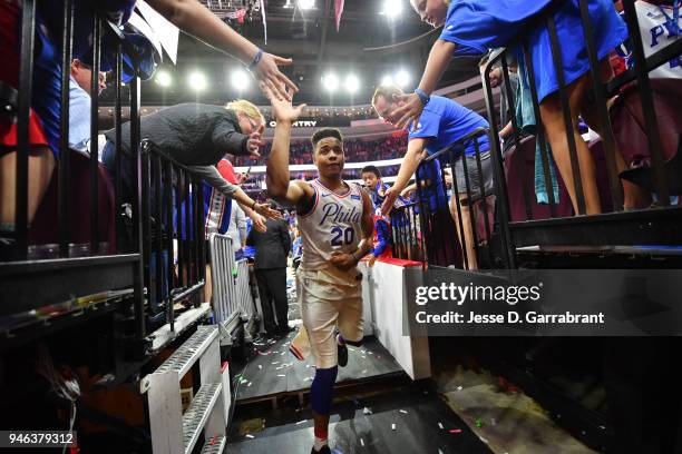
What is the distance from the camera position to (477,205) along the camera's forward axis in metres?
2.75

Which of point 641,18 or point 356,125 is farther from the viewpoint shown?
point 356,125

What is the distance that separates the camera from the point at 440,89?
16.4m

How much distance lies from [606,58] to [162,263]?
2.65 m

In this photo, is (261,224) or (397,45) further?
(397,45)

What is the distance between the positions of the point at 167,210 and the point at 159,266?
38 cm

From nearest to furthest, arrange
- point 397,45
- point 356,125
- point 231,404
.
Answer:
point 231,404 → point 397,45 → point 356,125

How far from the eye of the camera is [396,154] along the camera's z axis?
19.5 metres

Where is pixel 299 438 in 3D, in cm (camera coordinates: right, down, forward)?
(-34, 173, 240)

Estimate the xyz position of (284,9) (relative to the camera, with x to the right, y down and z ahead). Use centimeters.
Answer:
(-206, -797, 1079)

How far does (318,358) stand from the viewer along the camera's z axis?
86.2 inches

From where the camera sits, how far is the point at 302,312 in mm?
2312

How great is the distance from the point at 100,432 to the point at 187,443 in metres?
0.71

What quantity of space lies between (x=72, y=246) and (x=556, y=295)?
2.33 metres

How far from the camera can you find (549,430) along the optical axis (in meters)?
2.21

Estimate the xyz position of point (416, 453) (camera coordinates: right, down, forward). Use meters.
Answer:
(0.54, 1.64, 2.13)

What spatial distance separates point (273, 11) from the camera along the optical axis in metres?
10.8

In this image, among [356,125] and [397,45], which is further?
[356,125]

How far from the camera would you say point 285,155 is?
70.6 inches

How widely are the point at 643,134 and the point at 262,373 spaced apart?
3647 mm

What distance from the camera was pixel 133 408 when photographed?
1728 mm

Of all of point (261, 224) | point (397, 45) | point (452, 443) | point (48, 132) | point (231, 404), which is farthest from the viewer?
point (397, 45)

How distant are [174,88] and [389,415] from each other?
16.8 m
